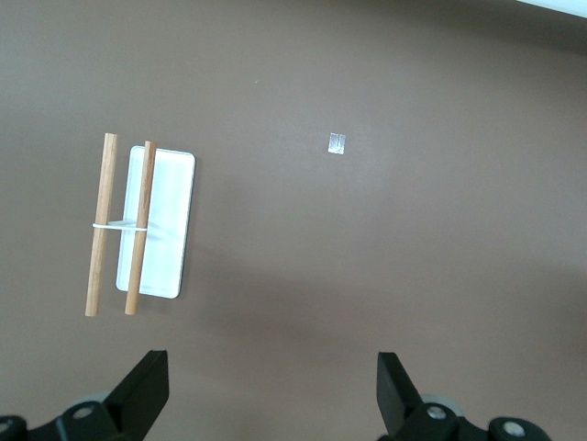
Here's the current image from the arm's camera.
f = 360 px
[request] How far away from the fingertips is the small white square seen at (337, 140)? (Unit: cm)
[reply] The distance from the fingertips to the small white square seen at (337, 140) is 44.7 cm.
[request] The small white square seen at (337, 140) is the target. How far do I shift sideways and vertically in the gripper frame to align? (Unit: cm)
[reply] The alignment correction needed for the small white square seen at (337, 140) in the gripper's own frame is 7.4 cm right and 15.9 cm up.
